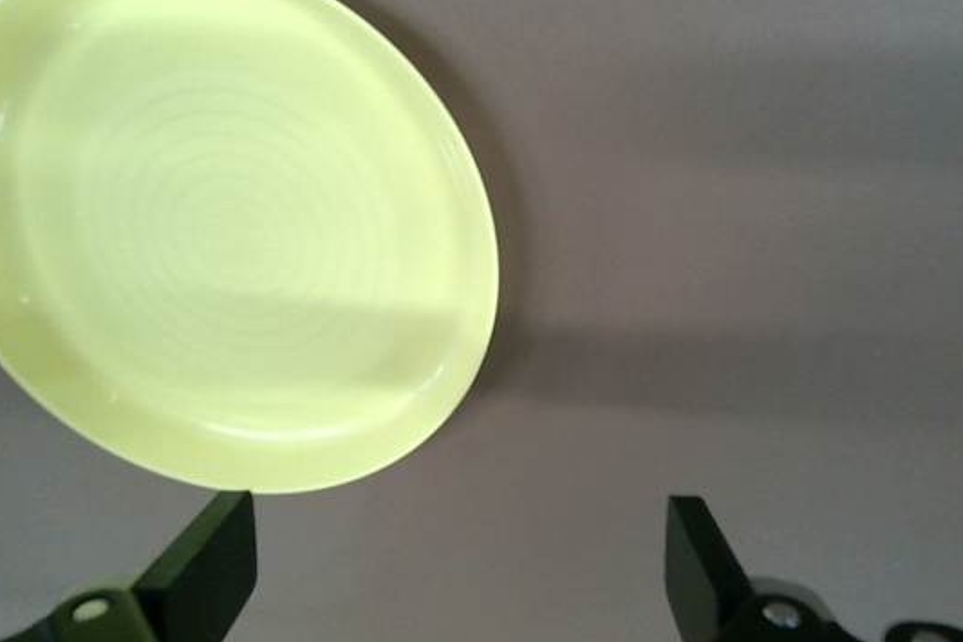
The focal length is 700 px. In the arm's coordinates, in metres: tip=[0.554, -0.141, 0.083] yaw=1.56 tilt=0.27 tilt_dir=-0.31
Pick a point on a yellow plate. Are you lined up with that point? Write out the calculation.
Yellow plate: at (214, 223)
Going straight down, the gripper lands at: (499, 340)
Error right in the picture ~ -0.093 m
Error up in the picture ~ 0.042 m
Picture right, in the arm's axes = (cos(yaw), sin(yaw)) = (cos(1.56), sin(1.56)) = (0.011, 1.000)
Picture up, in the arm's axes = (-sin(yaw), cos(yaw)) = (-1.000, 0.011)
Move = error right * picture right + error up * picture up = -0.093 * (0.011, 1.000) + 0.042 * (-1.000, 0.011) = (-0.043, -0.093) m
New position = tip + move = (0.554, -0.141) + (-0.043, -0.093) = (0.511, -0.234) m
Length of the move = sqrt((-0.043)**2 + (-0.093)**2) = 0.102 m
Lined up (within 0.02 m)? 0.102 >= 0.02, so no
